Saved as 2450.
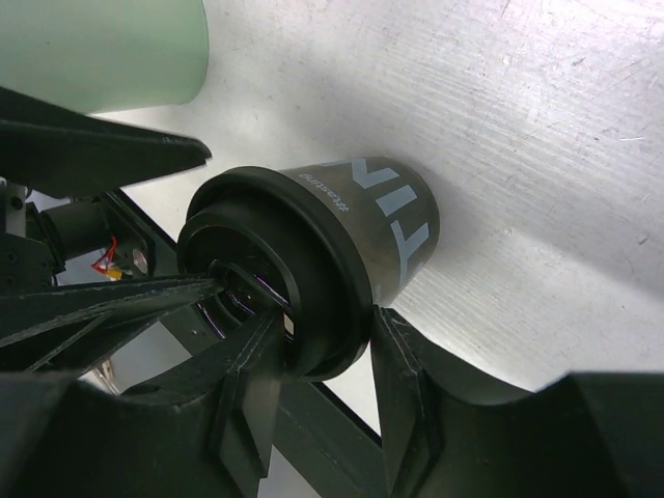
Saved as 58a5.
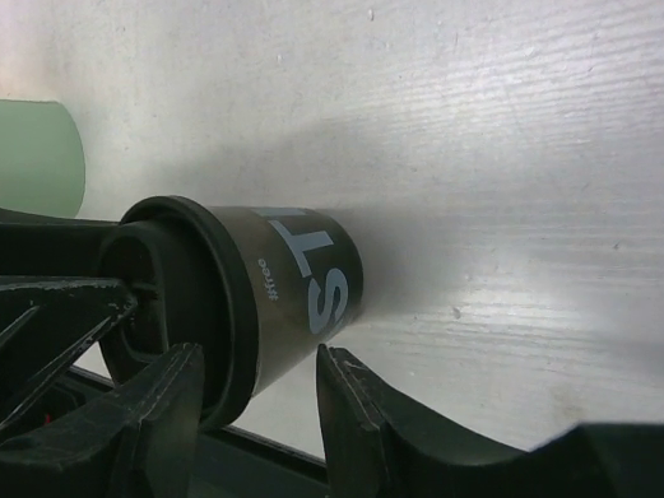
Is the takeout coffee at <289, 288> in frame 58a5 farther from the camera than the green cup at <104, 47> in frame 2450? no
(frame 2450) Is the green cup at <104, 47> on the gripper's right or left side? left
